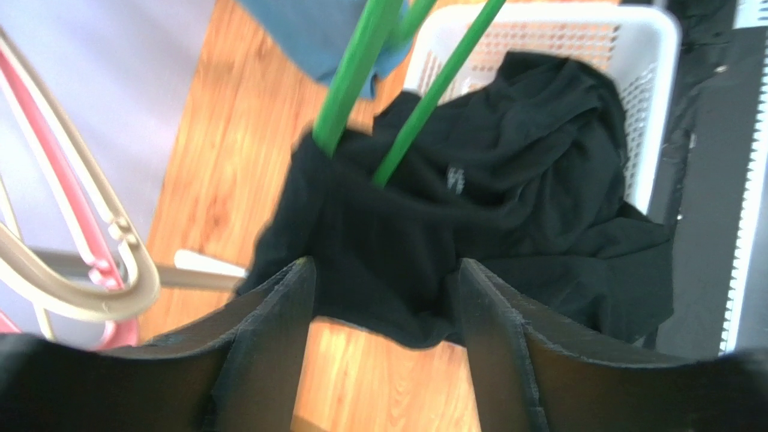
In the wrist camera's frame, what's the left/right, up/down and forward/back translation from the black cloth seen at (502, 194) to the green bar seen at (377, 23)? Answer in millimeters. Positive means right and down and forward.

(-98, -31, -223)

The white basket seen at (622, 38) is the target. Which way does the green bar seen at (377, 23) have to move in the image to reach it, right or left?

right

To reach the black cloth seen at (502, 194), which vertical direction in the picture must the white basket seen at (622, 38) travel?

down

